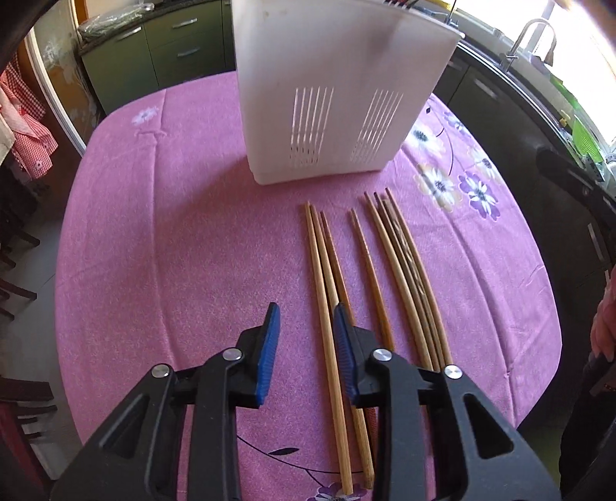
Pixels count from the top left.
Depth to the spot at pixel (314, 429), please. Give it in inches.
5.1 in
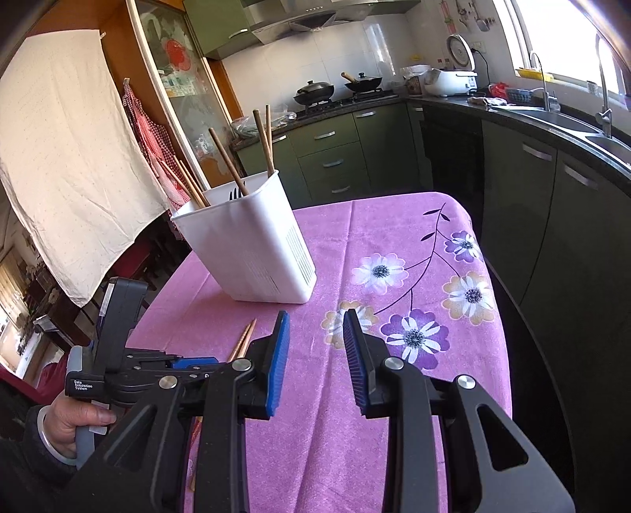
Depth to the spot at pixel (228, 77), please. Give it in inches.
64.4 in
